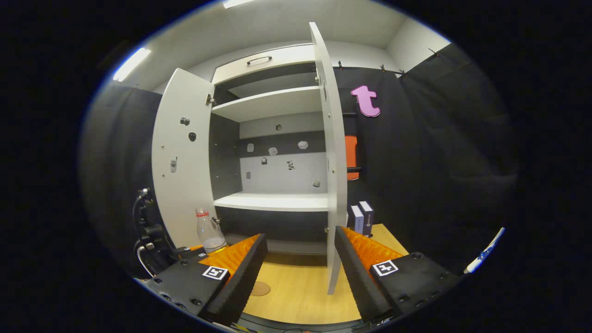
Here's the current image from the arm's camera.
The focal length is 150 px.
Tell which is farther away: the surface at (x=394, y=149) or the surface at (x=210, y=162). the surface at (x=394, y=149)
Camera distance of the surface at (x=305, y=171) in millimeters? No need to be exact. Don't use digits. seven hundred ninety-two millimetres
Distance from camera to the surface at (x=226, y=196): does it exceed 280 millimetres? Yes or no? yes
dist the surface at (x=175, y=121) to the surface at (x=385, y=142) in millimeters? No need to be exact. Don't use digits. one thousand ninety-four millimetres
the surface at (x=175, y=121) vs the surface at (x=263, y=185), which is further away the surface at (x=263, y=185)
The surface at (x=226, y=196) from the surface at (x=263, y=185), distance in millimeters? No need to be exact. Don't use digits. two hundred thirty-three millimetres
